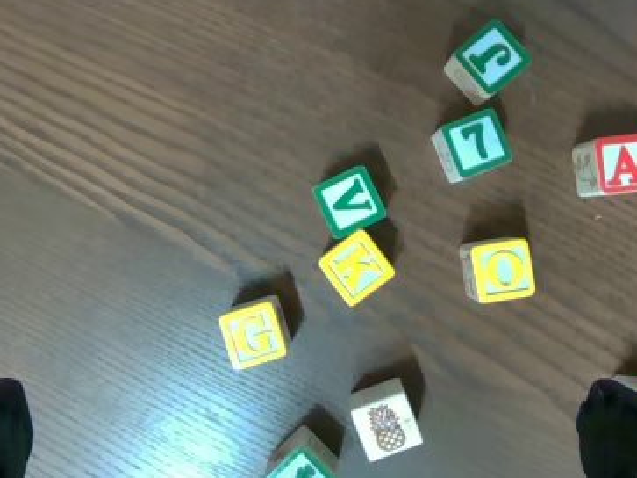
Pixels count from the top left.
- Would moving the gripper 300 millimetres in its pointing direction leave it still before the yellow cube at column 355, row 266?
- No.
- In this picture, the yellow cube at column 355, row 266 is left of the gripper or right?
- Right.
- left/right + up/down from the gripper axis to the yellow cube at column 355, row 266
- Right by 30 millimetres / down by 85 millimetres.
